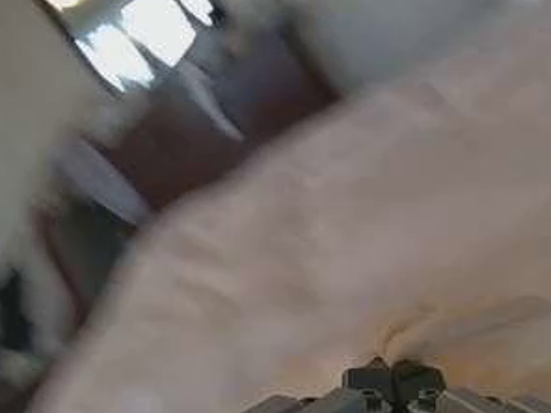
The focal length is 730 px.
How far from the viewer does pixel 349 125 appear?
5.251ft

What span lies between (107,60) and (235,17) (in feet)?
2.169

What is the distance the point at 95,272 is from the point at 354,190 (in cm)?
245.1

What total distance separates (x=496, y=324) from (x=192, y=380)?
0.405 m

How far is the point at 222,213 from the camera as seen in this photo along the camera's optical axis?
5.478 feet

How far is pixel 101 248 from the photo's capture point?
3515mm

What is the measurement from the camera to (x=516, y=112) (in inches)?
35.75

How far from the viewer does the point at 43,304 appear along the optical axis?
130.93 inches

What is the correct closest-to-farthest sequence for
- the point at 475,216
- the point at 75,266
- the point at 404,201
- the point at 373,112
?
the point at 475,216
the point at 404,201
the point at 373,112
the point at 75,266

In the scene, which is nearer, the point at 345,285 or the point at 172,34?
the point at 345,285

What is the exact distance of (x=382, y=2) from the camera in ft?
11.713

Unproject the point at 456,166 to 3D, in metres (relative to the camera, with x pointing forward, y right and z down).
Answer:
(0.891, 0.226, -0.050)

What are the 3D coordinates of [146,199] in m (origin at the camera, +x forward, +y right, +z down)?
(3.374, -0.577, -0.029)

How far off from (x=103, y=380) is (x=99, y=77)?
110.64 inches

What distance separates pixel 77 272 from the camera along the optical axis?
322.0cm

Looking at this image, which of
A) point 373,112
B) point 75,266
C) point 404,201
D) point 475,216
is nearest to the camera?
point 475,216

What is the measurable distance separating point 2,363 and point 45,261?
56.0cm

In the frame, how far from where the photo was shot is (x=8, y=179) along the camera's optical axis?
389.2cm

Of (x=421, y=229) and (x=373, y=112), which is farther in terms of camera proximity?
(x=373, y=112)

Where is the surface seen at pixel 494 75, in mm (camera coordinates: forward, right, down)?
(1148, 353, -212)

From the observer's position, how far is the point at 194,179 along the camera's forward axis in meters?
3.356

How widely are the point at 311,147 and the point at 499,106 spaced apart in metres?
0.723

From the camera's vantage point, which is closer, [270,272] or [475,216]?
[475,216]
